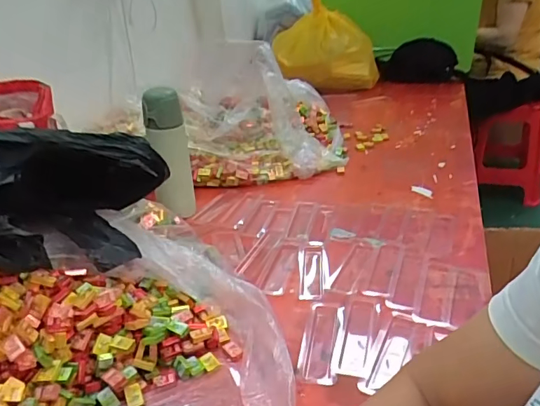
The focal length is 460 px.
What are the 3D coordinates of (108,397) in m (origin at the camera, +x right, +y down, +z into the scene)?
(-0.176, 0.213, 0.510)

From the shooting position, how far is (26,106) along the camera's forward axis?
92.5 centimetres

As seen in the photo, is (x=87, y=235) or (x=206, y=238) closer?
(x=87, y=235)

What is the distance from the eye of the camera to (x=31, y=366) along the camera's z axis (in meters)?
0.49

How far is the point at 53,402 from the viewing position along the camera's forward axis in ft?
1.58

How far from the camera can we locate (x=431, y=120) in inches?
50.65

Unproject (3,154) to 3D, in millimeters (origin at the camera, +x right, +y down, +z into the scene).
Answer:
(-338, -61, 609)

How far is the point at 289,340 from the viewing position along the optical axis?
58.0 cm

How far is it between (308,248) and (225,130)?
40.9 cm

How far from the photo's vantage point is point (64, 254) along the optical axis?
588mm

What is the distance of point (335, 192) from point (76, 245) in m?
0.52

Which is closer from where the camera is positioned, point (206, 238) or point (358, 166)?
point (206, 238)

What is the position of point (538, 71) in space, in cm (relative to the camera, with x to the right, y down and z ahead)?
(117.7, -57.6, 199.5)

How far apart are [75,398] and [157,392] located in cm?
8.5

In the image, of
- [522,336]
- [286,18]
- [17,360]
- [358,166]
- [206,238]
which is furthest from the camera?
[286,18]

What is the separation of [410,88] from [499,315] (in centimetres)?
137.8

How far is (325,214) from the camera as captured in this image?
33.41 inches

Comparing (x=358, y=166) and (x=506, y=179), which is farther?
(x=506, y=179)

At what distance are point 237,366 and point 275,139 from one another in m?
0.61

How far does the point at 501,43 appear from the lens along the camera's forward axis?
192.1 centimetres

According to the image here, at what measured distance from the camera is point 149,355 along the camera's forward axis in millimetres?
545

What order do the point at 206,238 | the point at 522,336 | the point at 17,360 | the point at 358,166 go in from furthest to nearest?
1. the point at 358,166
2. the point at 206,238
3. the point at 17,360
4. the point at 522,336

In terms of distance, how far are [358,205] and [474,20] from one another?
1175 millimetres
